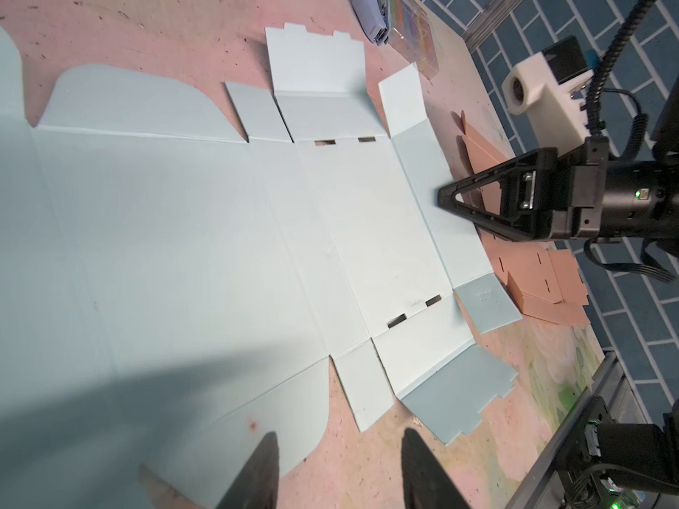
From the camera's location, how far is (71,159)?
13.7cm

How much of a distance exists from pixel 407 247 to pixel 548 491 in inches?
10.42

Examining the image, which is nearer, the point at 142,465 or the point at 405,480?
the point at 405,480

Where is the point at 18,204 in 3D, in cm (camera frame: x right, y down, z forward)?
(-13.3, -2.0, 11.9)

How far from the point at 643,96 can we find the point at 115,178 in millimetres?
794

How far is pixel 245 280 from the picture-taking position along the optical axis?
16.3 centimetres

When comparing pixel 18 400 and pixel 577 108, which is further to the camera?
pixel 577 108

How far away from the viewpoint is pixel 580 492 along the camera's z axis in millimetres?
272

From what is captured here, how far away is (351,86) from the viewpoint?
11.27 inches

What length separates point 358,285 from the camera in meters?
0.210

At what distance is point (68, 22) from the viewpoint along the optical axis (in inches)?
6.42

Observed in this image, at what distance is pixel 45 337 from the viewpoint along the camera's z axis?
0.108 m

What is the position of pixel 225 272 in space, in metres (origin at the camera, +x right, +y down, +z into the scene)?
(-0.064, 0.010, 0.158)

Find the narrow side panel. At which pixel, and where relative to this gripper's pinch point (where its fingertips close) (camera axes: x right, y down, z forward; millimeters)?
(449,246), offset (105, -64, 183)

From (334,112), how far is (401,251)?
13.4 cm

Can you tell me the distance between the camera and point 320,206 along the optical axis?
0.218 meters

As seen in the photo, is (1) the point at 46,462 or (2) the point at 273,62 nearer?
(1) the point at 46,462

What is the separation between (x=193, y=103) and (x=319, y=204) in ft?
0.328
